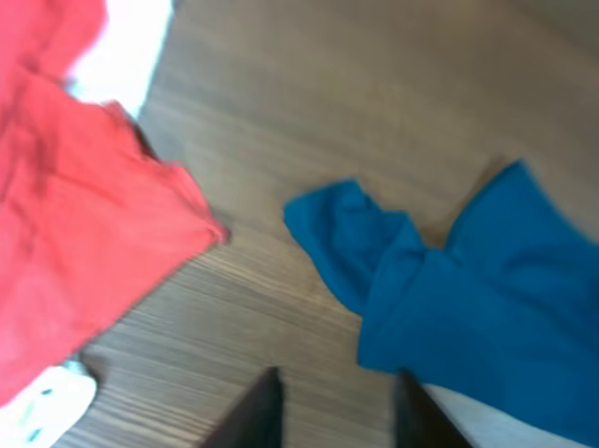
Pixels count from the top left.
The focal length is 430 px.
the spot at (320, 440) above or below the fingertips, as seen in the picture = below
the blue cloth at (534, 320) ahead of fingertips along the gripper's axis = 26 cm
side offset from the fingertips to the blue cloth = right: 19 cm
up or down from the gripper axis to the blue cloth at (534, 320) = down
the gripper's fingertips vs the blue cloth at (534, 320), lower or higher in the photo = lower
